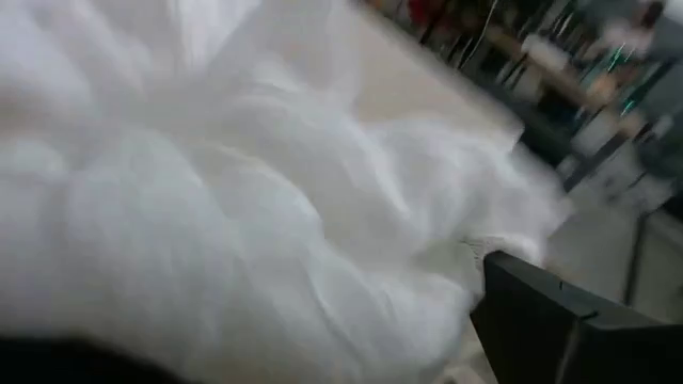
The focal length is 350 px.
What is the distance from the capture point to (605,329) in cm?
5.5

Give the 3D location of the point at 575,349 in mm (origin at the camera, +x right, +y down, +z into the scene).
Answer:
(40, 27, 58)

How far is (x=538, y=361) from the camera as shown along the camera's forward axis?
6.8cm

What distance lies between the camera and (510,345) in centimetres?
7.7

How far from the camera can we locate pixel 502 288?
3.13 inches

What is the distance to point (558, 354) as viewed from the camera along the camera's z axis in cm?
6.2

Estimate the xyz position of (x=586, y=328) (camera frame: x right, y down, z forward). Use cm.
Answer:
(4.1, 2.2, 5.7)

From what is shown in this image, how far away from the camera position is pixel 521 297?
0.073 meters

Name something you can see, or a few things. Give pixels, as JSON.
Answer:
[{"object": "white garments", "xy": [267, 213]}]

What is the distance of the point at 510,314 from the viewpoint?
0.251ft

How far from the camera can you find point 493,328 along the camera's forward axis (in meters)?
0.083
